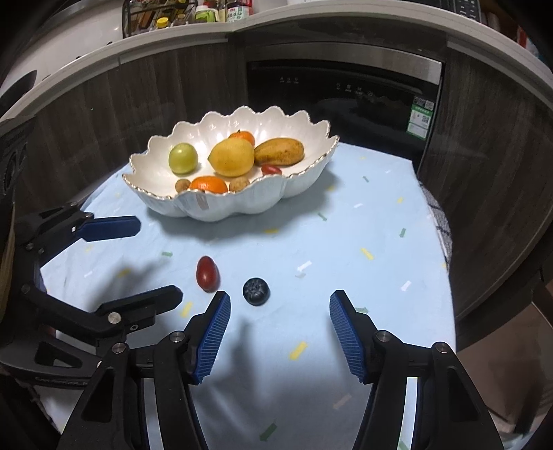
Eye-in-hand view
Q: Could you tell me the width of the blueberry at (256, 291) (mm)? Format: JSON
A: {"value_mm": 23}
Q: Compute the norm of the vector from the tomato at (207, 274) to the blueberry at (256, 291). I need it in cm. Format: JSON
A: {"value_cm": 4.4}
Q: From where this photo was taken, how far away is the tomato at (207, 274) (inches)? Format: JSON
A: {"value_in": 6.7}
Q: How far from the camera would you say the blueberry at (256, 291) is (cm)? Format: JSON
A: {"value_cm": 16.1}
